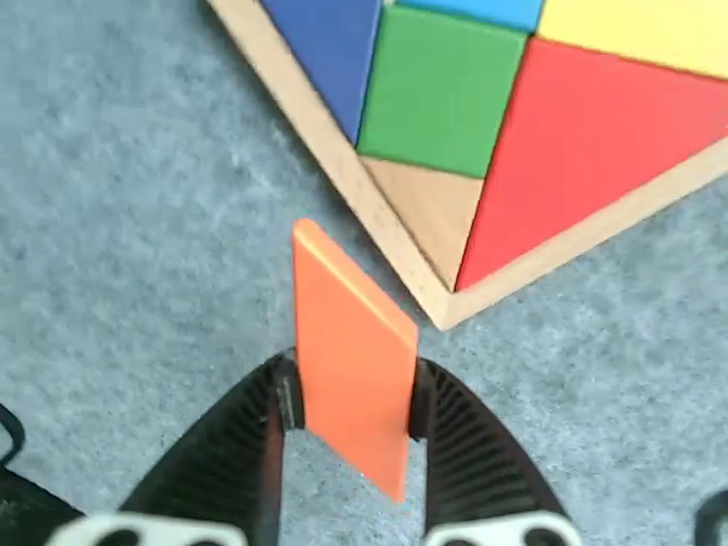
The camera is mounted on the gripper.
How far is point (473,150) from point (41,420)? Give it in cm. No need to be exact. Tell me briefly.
About 18 cm.
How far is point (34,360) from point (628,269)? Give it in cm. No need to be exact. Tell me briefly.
About 20 cm.
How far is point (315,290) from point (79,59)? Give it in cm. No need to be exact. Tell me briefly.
About 9 cm.
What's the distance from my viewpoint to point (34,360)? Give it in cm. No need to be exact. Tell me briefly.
18 cm, roughly.
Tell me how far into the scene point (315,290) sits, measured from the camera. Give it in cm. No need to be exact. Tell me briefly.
Roughly 11 cm from the viewpoint.
